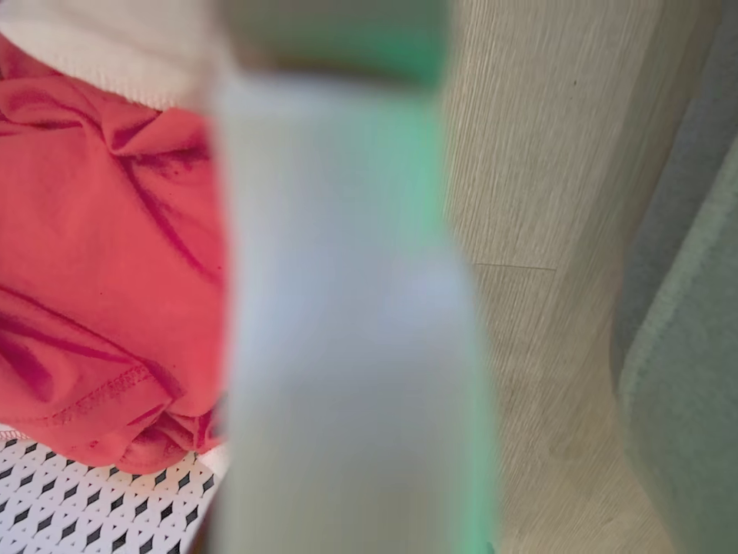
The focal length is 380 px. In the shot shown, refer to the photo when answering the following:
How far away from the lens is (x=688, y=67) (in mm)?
229

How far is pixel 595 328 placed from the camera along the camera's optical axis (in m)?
0.312

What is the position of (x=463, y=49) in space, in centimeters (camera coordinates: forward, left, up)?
(23.6, -5.7, 13.8)

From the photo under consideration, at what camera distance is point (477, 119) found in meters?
0.251

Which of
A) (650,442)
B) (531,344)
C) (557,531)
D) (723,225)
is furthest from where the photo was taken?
(557,531)

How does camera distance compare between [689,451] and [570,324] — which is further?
[570,324]

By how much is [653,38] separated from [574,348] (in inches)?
8.43

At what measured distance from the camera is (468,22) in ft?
0.754

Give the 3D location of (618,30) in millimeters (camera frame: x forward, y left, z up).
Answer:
(228, -142, 141)

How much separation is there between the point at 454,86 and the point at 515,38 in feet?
0.135

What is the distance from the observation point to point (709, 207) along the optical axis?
0.476 ft

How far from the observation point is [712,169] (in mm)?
151

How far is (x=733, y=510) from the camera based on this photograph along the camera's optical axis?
0.125 metres

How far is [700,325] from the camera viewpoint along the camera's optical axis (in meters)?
0.142

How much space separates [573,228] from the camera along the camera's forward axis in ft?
0.906

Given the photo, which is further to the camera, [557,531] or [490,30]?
[557,531]

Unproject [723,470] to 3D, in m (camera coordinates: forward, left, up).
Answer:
(0.129, -0.113, -0.062)

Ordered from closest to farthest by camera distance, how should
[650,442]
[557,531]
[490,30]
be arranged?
[650,442] → [490,30] → [557,531]

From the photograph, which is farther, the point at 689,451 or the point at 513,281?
the point at 513,281

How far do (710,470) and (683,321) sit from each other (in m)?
0.051

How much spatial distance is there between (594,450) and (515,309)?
181mm

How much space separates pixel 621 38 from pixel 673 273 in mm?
157

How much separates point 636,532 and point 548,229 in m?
0.386
